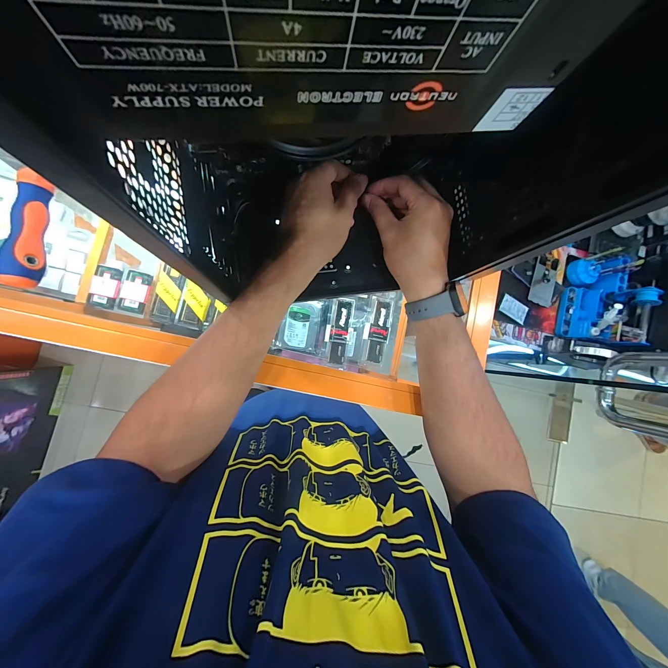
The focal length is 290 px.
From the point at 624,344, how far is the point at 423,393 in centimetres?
77.9

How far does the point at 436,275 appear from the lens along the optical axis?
0.297 meters

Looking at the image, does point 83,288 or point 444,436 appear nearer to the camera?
point 444,436

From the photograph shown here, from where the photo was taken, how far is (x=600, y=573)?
5.302 ft

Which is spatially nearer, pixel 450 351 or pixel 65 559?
pixel 65 559

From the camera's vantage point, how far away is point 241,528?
0.681ft

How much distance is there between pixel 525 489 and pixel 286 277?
311mm

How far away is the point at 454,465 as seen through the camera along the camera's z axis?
12.02 inches

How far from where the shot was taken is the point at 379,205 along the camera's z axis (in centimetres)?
32.4

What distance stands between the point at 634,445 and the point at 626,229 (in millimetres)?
1995

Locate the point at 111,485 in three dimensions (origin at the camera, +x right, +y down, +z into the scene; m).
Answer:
(-0.164, 0.112, 0.212)

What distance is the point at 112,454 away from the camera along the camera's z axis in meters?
0.233

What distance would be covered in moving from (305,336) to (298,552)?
2.028 ft

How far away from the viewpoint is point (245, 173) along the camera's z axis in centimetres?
32.2

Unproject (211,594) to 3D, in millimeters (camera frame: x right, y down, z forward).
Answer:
(-71, 153, 168)

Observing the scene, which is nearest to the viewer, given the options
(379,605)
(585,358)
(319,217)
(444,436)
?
(379,605)

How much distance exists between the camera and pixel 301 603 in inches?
7.20

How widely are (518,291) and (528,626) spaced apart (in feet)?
2.725

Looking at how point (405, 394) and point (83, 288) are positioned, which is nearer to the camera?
point (405, 394)

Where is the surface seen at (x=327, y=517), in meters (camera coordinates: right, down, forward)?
(-0.006, 0.156, 0.244)

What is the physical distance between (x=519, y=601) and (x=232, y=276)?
0.379 m

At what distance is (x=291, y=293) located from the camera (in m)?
0.271

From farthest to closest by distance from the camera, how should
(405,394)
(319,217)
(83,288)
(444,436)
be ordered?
1. (83,288)
2. (405,394)
3. (444,436)
4. (319,217)
